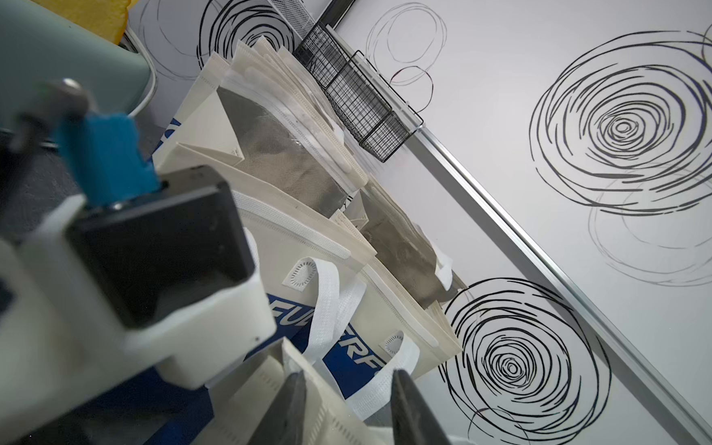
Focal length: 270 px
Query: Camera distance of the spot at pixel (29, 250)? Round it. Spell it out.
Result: Five centimetres.
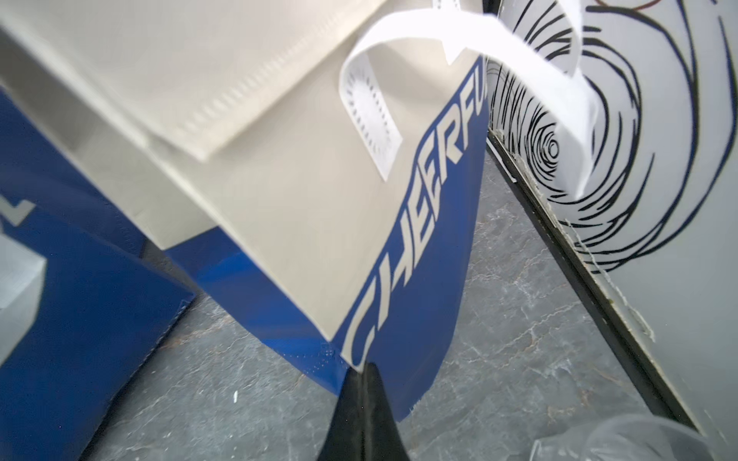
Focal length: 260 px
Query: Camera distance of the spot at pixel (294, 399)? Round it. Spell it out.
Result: Twenty-three centimetres.
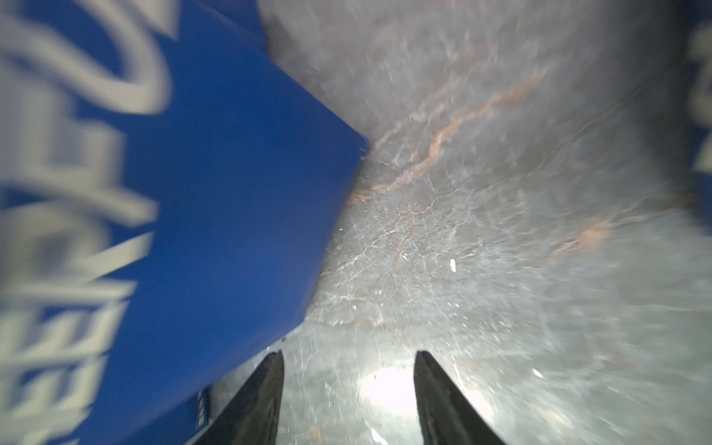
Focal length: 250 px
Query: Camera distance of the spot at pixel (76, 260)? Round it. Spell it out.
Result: Seven centimetres.
